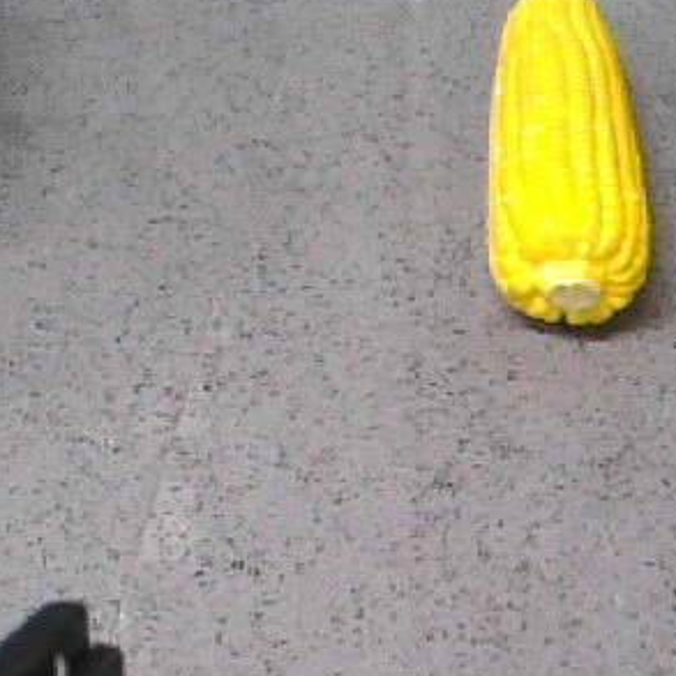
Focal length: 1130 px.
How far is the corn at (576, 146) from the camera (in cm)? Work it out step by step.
Actual size: about 4.9 cm
Opposite edges: (490, 146), (640, 146)
Apparent size = 640 - 490 = 150 px
Distance = focal length * actual size / apparent size = 1130 * 4.9 / 150 = 36.9 cm
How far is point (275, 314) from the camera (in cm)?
38.5
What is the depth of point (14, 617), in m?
0.313
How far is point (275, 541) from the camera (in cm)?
32.7
